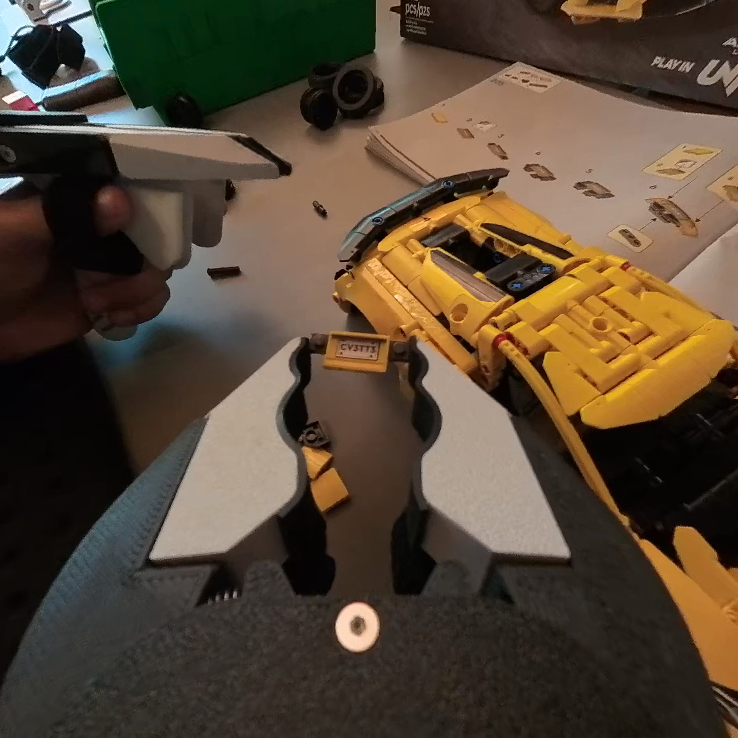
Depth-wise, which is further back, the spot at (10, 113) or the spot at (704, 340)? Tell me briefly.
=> Farther: the spot at (10, 113)
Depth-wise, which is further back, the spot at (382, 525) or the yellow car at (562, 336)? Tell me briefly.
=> Farther: the spot at (382, 525)
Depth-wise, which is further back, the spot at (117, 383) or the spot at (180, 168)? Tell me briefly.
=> Farther: the spot at (117, 383)
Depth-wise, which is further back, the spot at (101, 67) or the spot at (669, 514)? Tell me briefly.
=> Farther: the spot at (101, 67)
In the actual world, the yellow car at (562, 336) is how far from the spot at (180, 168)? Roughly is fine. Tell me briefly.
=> Close to 17 cm.
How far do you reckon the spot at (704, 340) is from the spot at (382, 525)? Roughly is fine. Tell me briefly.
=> Around 15 cm, point to point.
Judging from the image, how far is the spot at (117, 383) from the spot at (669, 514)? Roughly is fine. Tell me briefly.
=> It's about 29 cm.
